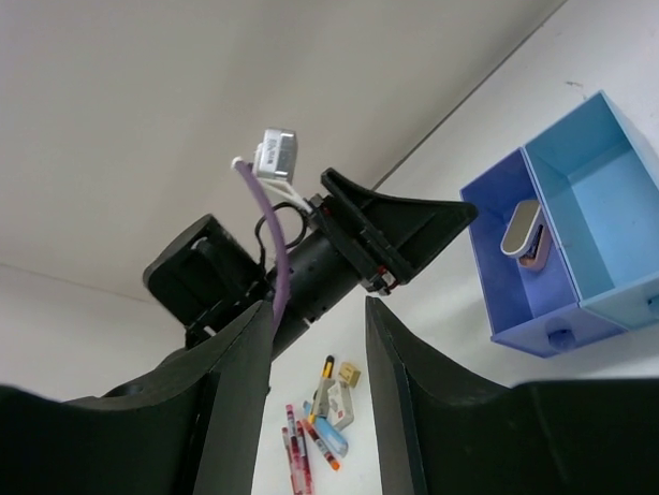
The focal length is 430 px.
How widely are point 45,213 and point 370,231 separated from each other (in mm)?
722

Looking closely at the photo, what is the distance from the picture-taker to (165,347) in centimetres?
96.0

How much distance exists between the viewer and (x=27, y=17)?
20.57 inches

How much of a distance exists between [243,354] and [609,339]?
1.117ft

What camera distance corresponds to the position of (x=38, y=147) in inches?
26.18

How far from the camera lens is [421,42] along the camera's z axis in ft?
1.830

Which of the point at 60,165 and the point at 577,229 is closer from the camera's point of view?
the point at 577,229

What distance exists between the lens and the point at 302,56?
566mm

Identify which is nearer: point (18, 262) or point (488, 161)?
point (488, 161)

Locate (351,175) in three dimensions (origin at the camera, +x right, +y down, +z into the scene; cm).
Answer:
(3.8, -12.3, 73.1)

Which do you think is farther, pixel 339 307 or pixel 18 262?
pixel 18 262

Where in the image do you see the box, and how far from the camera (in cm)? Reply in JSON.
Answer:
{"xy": [572, 245], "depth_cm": 32.7}

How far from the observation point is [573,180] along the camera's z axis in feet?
1.312

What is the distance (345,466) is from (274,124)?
1.620ft

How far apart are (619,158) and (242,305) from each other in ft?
1.147

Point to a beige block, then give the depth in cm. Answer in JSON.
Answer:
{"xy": [351, 374], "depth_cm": 58.0}

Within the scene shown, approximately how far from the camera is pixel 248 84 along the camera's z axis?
59.4 cm

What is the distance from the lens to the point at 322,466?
22.89 inches

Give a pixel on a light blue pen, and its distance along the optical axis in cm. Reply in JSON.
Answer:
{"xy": [333, 434], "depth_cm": 57.3}

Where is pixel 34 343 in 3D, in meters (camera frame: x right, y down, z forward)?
(-0.572, 0.185, 0.817)
